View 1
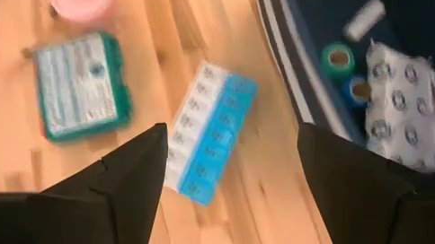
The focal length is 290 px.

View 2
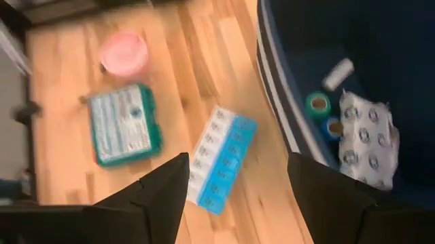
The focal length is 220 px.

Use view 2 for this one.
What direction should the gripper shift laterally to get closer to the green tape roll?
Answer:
Right.
